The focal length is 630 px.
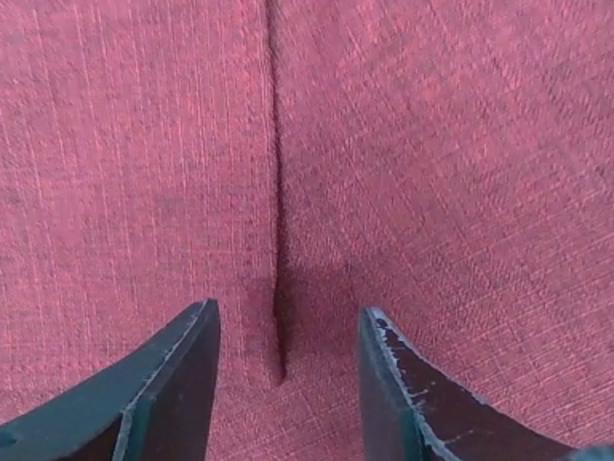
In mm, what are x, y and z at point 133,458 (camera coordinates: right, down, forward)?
(-22, 28, 78)

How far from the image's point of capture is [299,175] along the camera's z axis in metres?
0.164

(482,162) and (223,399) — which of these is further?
(223,399)

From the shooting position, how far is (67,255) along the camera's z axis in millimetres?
185

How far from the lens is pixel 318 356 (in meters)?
0.172

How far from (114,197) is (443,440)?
0.130 m

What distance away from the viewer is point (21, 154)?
0.599 ft

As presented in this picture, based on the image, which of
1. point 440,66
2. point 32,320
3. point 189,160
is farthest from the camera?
point 32,320

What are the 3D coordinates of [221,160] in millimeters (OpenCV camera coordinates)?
(-23, -19, 168)

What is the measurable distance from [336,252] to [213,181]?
38 mm

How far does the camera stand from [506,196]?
15.3 centimetres

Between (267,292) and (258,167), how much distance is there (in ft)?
0.112

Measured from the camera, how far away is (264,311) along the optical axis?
0.173 metres

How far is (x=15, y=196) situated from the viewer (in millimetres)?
186

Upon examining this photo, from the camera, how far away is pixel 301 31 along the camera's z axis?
156 millimetres

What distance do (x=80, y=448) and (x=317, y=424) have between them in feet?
0.377

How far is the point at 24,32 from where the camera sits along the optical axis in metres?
0.175

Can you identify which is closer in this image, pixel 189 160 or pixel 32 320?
pixel 189 160

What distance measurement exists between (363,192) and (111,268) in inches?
3.06

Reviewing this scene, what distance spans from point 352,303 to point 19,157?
106 millimetres

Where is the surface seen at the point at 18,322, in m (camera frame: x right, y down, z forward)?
(-0.089, 0.028, 0.194)

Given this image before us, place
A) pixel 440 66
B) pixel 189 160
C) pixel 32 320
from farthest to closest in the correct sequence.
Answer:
pixel 32 320
pixel 189 160
pixel 440 66
